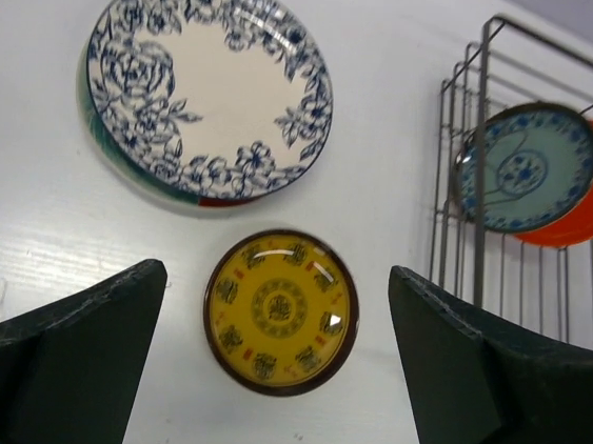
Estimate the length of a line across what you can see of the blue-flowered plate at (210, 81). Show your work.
Real span ≈ 21.5 cm
Endpoints: (87, 74), (332, 98)
Span in pixels = sqrt((332 - 87)^2 + (98 - 74)^2) = 246 px
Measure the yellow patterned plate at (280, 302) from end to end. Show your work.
Real span ≈ 14.8 cm
Endpoints: (280, 229), (280, 395)
Span in pixels = 395 - 229 = 166 px
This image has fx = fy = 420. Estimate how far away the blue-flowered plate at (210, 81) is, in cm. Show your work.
Distance from the camera = focal length * real span / span in pixels = 420 * 21.5 / 246 = 36.7 cm
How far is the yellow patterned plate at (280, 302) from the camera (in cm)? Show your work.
Distance from the camera = focal length * real span / span in pixels = 420 * 14.8 / 166 = 37.4 cm
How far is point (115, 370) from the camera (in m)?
0.111
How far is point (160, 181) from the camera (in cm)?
33.1
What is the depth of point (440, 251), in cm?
47.1
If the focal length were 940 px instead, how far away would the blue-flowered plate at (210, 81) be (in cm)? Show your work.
Distance from the camera = focal length * real span / span in pixels = 940 * 21.5 / 246 = 82.2 cm
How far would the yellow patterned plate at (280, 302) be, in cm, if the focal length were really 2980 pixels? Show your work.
Distance from the camera = focal length * real span / span in pixels = 2980 * 14.8 / 166 = 265.7 cm
